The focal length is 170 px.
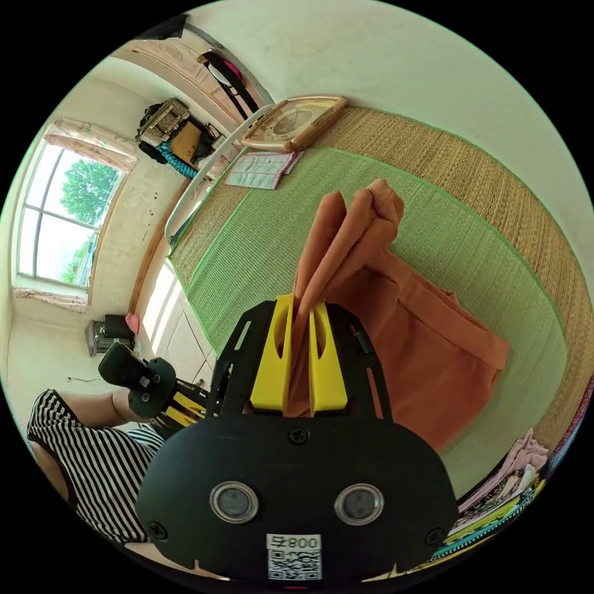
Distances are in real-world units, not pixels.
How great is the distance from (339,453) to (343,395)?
0.025 metres

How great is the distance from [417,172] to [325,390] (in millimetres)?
409

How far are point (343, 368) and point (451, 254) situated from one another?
0.271 metres

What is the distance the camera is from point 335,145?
1.158 ft

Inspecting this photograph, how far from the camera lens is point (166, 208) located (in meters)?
2.118

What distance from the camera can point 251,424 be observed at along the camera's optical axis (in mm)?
46

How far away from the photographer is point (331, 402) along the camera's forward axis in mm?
59

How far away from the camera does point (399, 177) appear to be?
26.1 centimetres

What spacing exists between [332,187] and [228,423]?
1.381 ft

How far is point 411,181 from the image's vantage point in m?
0.246

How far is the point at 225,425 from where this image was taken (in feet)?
0.147

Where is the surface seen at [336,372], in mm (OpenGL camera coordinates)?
(16, -31, -70)

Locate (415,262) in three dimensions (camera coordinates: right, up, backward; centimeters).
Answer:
(17.9, 5.9, -23.0)

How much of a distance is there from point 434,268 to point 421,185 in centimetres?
17.2

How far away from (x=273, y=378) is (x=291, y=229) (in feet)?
1.094

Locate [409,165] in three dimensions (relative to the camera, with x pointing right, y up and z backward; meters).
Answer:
(0.227, 0.280, -0.250)

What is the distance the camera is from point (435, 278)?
210 mm

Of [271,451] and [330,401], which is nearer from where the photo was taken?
[271,451]

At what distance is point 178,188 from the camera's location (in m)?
2.008
